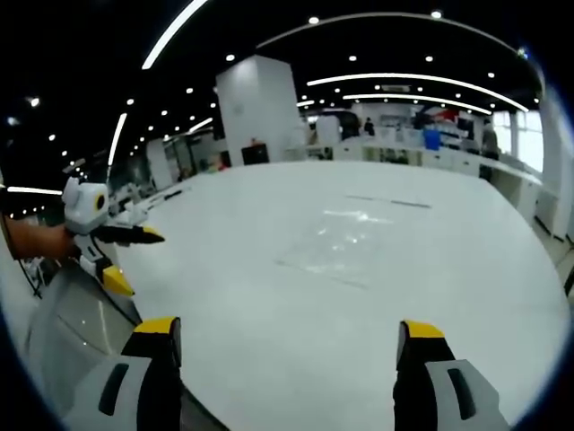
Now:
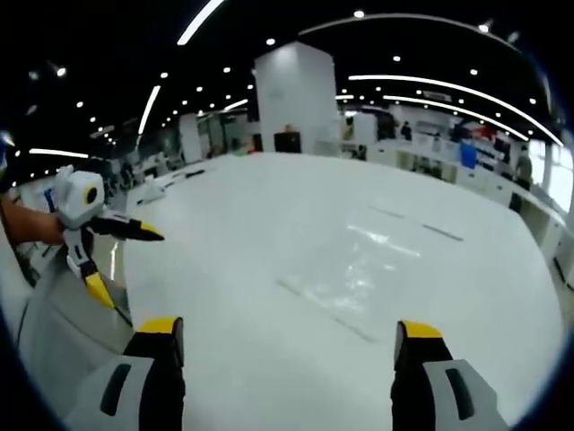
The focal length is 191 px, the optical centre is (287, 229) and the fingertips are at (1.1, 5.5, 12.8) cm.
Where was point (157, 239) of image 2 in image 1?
[159, 240]
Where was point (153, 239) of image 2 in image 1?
[155, 241]
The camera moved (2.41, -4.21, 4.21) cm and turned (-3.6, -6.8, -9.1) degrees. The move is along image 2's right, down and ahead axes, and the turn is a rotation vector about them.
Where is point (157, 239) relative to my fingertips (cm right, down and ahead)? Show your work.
Same point in image 1: (159, 240)
Lens distortion: large, but it has little effect on this depth
With the camera's turn undone = (159, 240) rotated by (3.6, 6.8, 9.1) degrees = (190, 210)
Parallax in x = 190 − 157 = 33 px
Pixels from centre = 190 − 287 = -97 px
Depth = (focal length × move right − pixels from centre × move ahead) ÷ parallax = (191 × 2.41 − (-97) × 4.21) ÷ 33 = (460.31 − (-408.37)) ÷ 33 = 868.68 ÷ 33 = 26.3 cm
Right of the camera ≈ -21.7 cm
Down from the camera ≈ 1.6 cm
Offset = (right, down, depth) − fingertips = (-21.7, 1.6, 26.3) − (1.1, 5.5, 12.8) = (-22.8, -3.9, 13.5) cm
Between the fingers? no
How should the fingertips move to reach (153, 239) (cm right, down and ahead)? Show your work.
Same point in image 1: (155, 241)
Lens distortion: large, but it has little effect on this depth
With the camera's turn undone = (155, 241) rotated by (3.6, 6.8, 9.1) degrees = (187, 211)
Parallax in x = 187 − 153 = 34 px
Pixels from centre = 187 − 287 = -100 px
Depth = (focal length × move right − pixels from centre × move ahead) ÷ parallax = (191 × 2.41 − (-100) × 4.21) ÷ 34 = (460.31 − (-421)) ÷ 34 = 881.31 ÷ 34 = 25.9 cm
Right of the camera ≈ -22.2 cm
Down from the camera ≈ 1.6 cm
Offset = (right, down, depth) − fingertips = (-22.2, 1.6, 25.9) − (1.1, 5.5, 12.8) = (-23.3, -3.9, 13.1) cm
Between the fingers? no
